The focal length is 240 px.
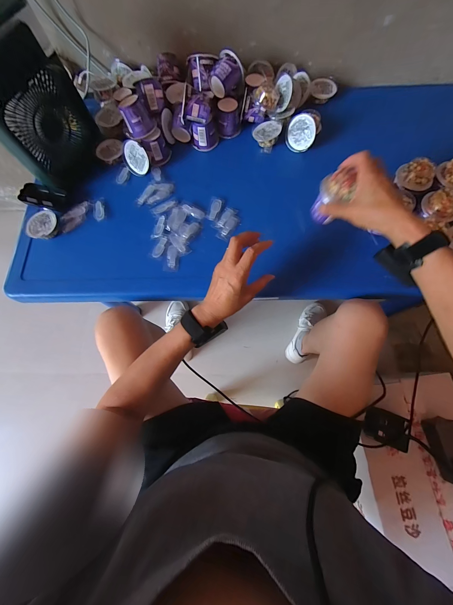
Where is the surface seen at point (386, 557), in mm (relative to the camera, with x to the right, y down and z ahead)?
(128, 205, 191)

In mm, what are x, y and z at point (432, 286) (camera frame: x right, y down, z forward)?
(264, -20, 306)

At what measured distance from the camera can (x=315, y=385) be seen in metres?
0.475

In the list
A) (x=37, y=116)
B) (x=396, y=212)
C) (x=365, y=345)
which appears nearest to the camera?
(x=396, y=212)

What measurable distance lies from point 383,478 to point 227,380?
1.717 feet

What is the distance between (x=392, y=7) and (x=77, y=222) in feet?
2.758

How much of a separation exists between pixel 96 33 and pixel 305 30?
492 millimetres

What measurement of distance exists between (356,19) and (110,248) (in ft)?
2.538

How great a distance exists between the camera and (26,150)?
18.67 inches

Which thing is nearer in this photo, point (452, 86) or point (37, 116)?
point (37, 116)

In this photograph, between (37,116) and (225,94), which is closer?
(37,116)

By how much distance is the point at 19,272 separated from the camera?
51.3 centimetres

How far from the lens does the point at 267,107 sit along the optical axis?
0.569 meters

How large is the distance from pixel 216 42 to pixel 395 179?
0.542 m

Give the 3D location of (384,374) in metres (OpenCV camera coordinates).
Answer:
(0.606, 0.276, 0.913)

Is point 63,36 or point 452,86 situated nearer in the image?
point 63,36

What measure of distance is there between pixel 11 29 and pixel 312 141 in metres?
0.572

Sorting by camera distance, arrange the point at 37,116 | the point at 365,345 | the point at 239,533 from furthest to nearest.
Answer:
the point at 37,116 → the point at 365,345 → the point at 239,533

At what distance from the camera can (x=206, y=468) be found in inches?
11.10

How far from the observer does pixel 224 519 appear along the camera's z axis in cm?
23.2

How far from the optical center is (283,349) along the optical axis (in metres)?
0.906

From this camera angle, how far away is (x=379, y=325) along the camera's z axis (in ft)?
1.351

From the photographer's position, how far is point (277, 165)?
602mm
